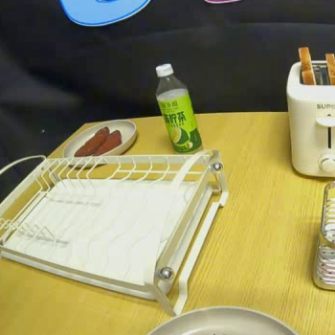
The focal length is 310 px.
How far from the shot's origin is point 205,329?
0.28 metres

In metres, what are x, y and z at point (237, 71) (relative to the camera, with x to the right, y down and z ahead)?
(0.170, -0.286, 0.752)

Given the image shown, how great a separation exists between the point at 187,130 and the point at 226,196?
7.35 inches

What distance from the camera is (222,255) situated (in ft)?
1.27

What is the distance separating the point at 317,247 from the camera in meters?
0.35

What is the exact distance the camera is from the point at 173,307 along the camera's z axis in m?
0.34

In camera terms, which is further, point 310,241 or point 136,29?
point 136,29

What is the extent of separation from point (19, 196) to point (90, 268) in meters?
0.30

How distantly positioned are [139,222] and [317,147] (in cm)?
29.9

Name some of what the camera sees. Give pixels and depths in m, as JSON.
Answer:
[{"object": "white dish rack", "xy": [103, 223], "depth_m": 0.494}, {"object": "white toaster", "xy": [326, 118], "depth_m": 0.393}, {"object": "green-labelled bottle", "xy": [177, 108], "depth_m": 0.572}]

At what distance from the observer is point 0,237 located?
1.803 feet

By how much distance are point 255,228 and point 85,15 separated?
774 mm

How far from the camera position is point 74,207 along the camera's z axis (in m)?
0.56

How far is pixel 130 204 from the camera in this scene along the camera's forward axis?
517mm

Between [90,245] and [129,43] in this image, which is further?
[129,43]

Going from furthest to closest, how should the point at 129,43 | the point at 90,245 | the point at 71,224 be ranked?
1. the point at 129,43
2. the point at 71,224
3. the point at 90,245

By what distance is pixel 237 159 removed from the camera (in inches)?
22.73

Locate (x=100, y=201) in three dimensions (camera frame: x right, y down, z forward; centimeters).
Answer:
(-12.2, 6.7, 55.1)
